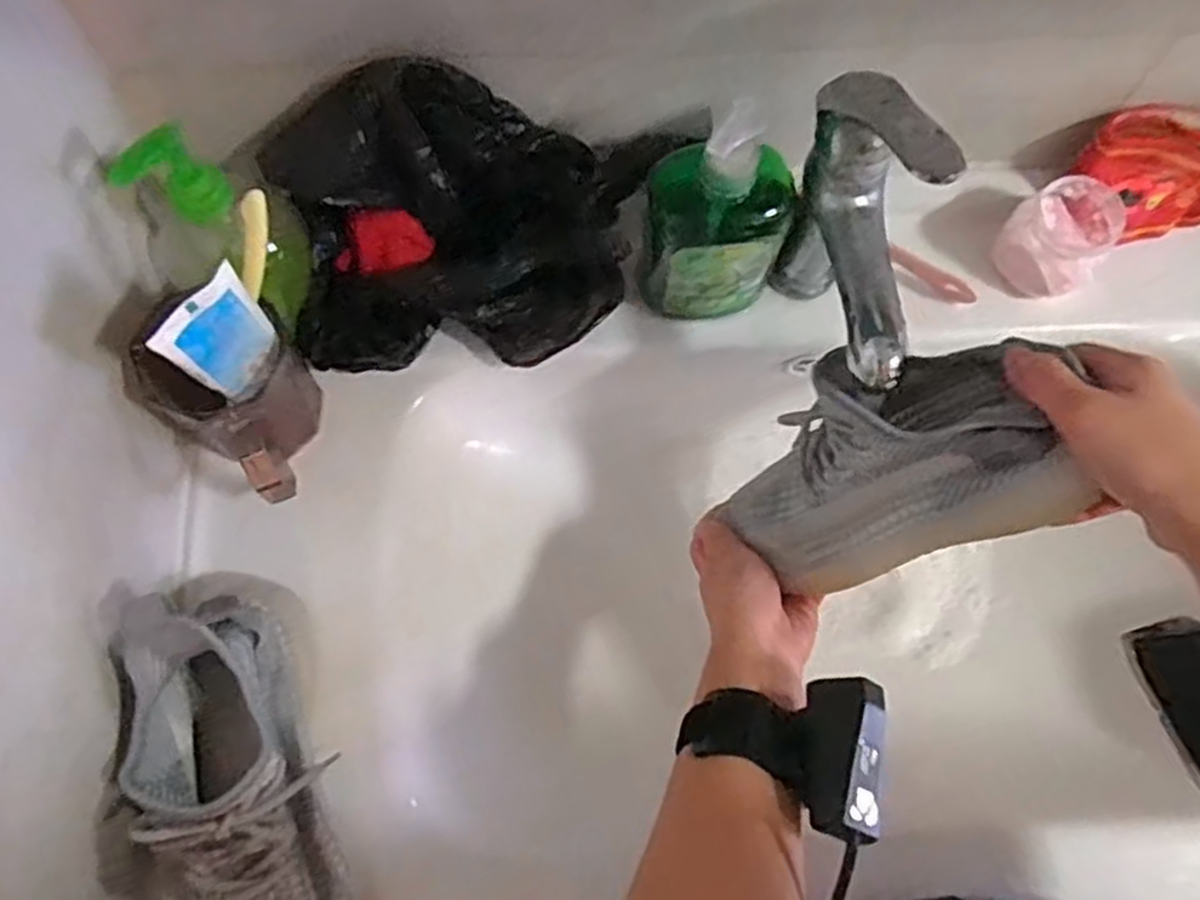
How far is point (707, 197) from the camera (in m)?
0.451
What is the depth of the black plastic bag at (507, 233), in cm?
50.1
